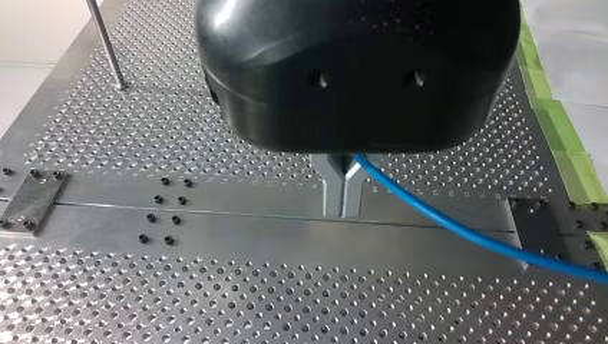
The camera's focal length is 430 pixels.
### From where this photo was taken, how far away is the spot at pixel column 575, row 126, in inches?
About 26.1in.

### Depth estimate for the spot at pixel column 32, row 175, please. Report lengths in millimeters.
About 572mm.

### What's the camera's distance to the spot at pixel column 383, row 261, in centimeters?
About 50.5cm.

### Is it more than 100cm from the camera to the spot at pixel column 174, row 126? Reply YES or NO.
NO.

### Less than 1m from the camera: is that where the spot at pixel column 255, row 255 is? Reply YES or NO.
YES.

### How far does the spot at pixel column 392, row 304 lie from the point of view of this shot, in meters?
About 0.472m.

